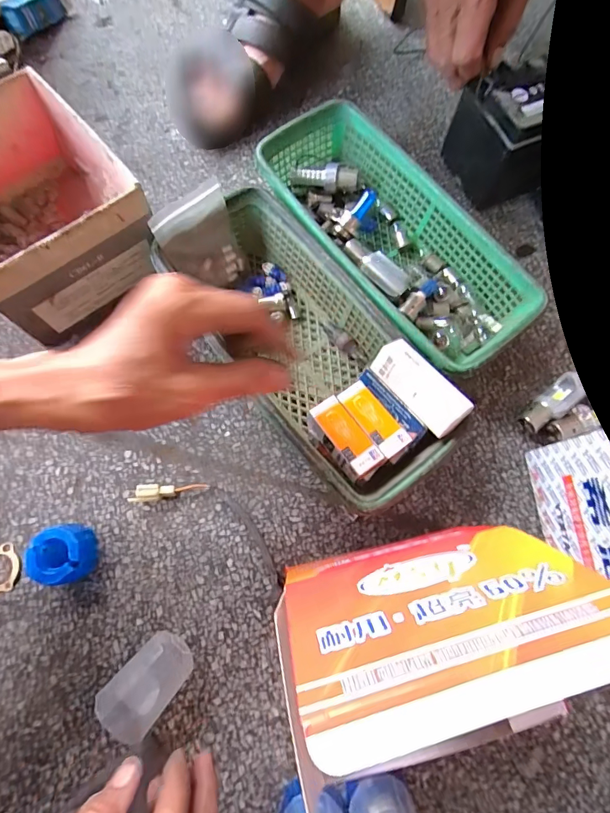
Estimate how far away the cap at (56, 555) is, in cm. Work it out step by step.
Edge pixels: (23, 556), (98, 556)
Actual size ≈ 6.0 cm
Size in pixels = 98 - 23 = 75 px
Focal length ≈ 410 px
Distance = focal length · actual size / size in pixels = 410 · 6.0 / 75 = 32.8 cm
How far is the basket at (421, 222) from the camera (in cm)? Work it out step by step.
Edge pixels: (286, 123), (508, 343)
Actual size ≈ 30.5 cm
Size in pixels = √((508 - 286)² + (343 - 123)²) = 313 px
Distance = focal length · actual size / size in pixels = 410 · 30.5 / 313 = 40.0 cm
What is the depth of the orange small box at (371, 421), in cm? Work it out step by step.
Edge pixels: (350, 386), (403, 453)
Actual size ≈ 6.9 cm
Size in pixels = √((403 - 350)² + (453 - 386)²) = 85 px
Distance = focal length · actual size / size in pixels = 410 · 6.9 / 85 = 33.3 cm
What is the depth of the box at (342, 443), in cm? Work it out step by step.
Edge pixels: (315, 406), (372, 474)
Actual size ≈ 7.1 cm
Size in pixels = √((372 - 315)² + (474 - 406)²) = 89 px
Distance = focal length · actual size / size in pixels = 410 · 7.1 / 89 = 32.7 cm
